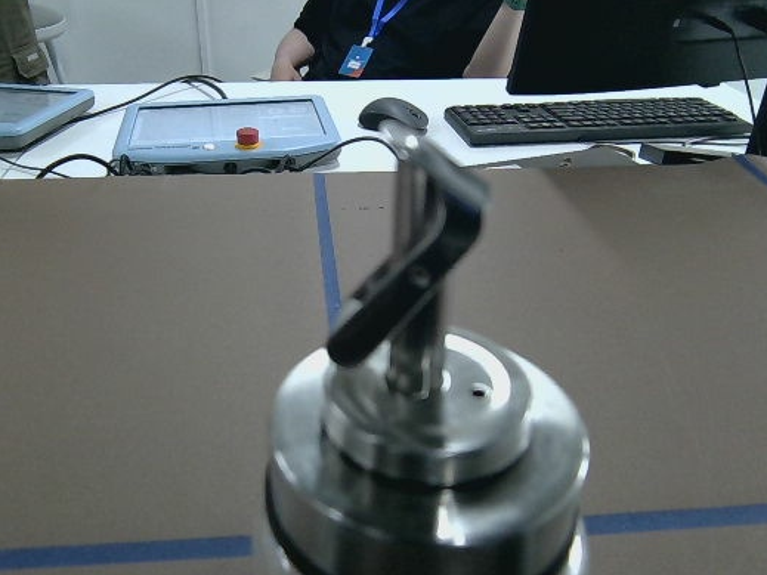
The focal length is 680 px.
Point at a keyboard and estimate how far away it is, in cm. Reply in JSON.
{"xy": [596, 118], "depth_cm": 102.4}
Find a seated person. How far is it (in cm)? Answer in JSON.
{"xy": [404, 12], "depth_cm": 161.5}
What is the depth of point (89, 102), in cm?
107.1
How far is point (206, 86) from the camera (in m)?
1.189
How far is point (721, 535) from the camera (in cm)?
29.2
